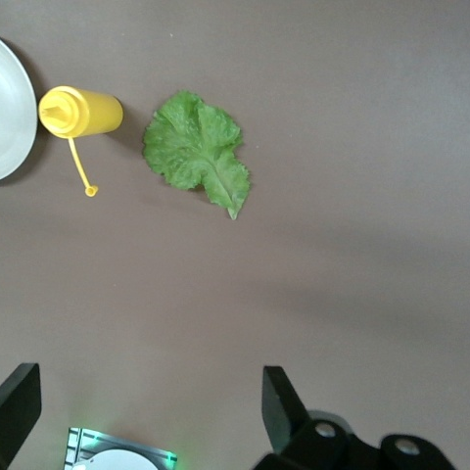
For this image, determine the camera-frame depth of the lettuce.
Roughly 0.474 metres
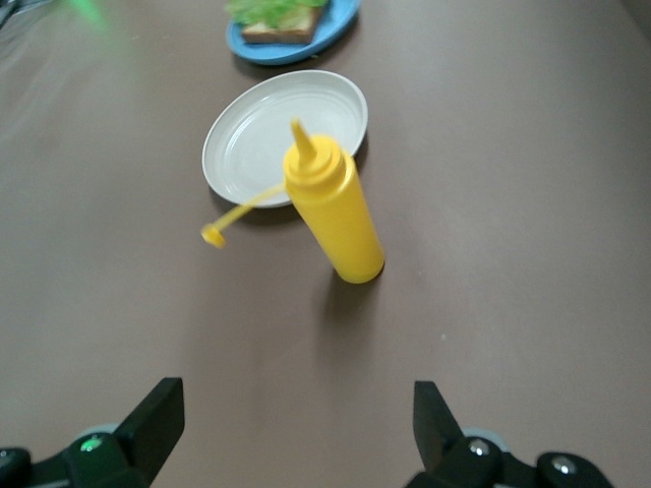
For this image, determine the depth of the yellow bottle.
Roughly 0.231 metres
